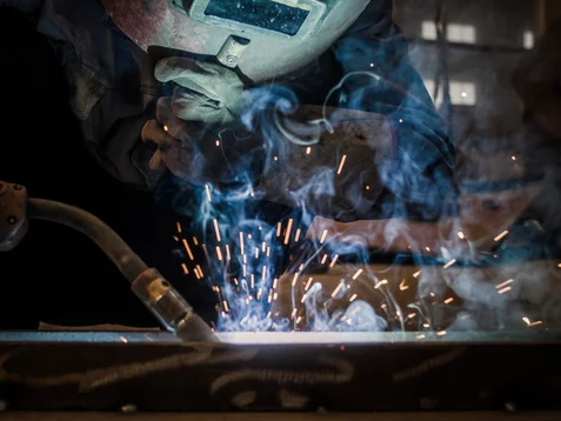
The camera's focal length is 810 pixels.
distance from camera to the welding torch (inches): 26
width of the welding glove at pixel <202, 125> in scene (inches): 6
